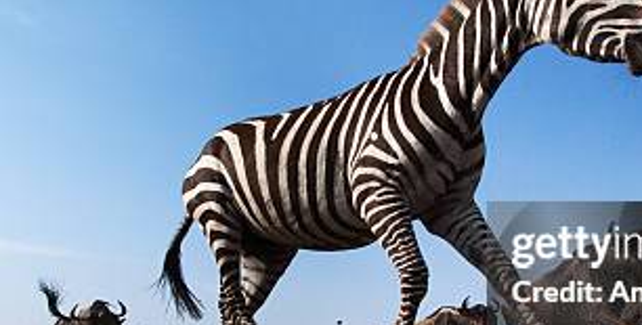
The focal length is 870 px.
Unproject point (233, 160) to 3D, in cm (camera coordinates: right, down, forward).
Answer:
(-70, -2, 711)

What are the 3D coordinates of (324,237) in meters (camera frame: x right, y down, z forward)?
(0.03, 0.58, 6.63)

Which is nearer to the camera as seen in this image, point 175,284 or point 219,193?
point 219,193

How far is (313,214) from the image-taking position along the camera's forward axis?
6490mm

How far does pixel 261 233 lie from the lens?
23.0 ft

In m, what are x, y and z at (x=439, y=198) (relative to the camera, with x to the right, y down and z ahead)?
(0.84, 0.25, 6.07)

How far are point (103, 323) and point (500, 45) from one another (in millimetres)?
15068

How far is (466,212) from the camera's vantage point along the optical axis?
617cm

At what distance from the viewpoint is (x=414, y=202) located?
588 cm

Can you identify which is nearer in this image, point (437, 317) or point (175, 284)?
point (175, 284)

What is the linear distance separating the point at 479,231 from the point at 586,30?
1.60 metres

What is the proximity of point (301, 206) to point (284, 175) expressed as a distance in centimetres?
29

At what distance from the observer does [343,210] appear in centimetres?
627

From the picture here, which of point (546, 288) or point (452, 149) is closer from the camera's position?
point (452, 149)

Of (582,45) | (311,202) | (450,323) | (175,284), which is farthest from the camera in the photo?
(450,323)

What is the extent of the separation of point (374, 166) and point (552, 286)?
14558 mm

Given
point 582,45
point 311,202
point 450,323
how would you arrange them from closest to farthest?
point 582,45
point 311,202
point 450,323

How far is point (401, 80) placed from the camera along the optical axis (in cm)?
639

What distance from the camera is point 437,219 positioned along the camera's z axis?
625cm

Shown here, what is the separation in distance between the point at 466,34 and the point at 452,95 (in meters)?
0.49

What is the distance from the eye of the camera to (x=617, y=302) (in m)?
18.4

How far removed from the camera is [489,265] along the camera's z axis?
6.01 m

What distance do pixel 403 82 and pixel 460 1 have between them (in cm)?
79
